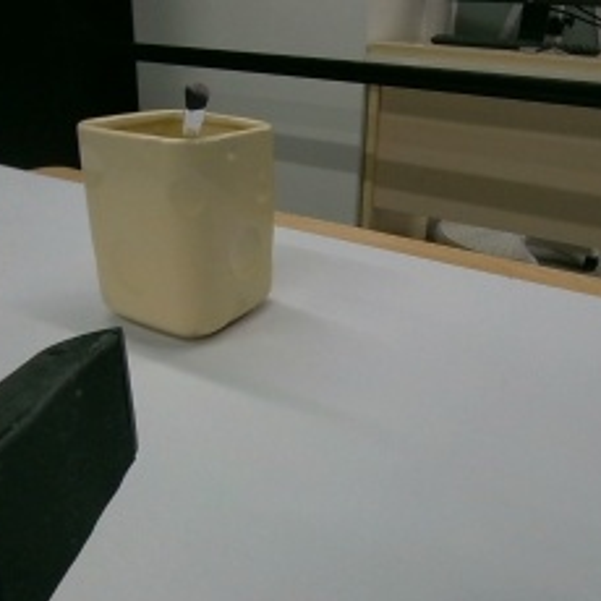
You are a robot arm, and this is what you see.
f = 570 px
Query: Assuming x increases rightward, does the cup have a smaller x-coordinate than the image's centre pixel? Answer in JSON.
Result: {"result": "yes"}
Query: With pixel columns counted from the left edge, is the cup's column minus the centre column negative or positive? Answer in JSON.
Result: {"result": "negative"}
